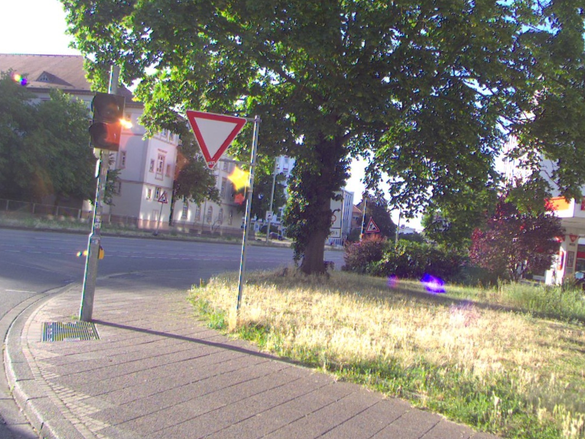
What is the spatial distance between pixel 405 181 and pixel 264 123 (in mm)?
4369

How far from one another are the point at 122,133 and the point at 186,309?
310cm

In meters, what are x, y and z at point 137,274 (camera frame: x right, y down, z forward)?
(-4.18, 1.44, 14.69)

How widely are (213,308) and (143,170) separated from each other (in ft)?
171

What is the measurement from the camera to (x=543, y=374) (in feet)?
19.6

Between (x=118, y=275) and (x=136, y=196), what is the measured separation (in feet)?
152

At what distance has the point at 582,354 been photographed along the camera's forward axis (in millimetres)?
7569

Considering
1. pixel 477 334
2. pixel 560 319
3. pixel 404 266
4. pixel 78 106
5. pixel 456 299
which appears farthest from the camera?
pixel 78 106

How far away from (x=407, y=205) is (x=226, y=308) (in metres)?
4.20

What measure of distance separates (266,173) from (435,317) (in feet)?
17.1

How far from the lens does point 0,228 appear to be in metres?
24.6

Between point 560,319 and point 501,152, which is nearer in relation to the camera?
point 501,152

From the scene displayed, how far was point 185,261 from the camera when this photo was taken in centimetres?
2239

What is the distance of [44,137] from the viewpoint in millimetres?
42125

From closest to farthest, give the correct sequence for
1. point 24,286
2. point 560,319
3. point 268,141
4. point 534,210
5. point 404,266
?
point 268,141, point 24,286, point 560,319, point 534,210, point 404,266

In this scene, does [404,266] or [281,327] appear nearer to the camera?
[281,327]

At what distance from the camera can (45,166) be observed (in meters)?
43.4

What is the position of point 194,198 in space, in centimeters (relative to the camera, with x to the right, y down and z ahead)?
(-1137, -234, 6312)

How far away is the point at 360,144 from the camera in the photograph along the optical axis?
693 inches

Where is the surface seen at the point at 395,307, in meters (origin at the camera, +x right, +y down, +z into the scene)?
(2.11, 1.74, 10.85)

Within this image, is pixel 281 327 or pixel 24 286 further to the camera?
pixel 24 286

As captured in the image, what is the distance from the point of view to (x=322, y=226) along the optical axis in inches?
627

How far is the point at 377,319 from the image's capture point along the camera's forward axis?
8817 millimetres
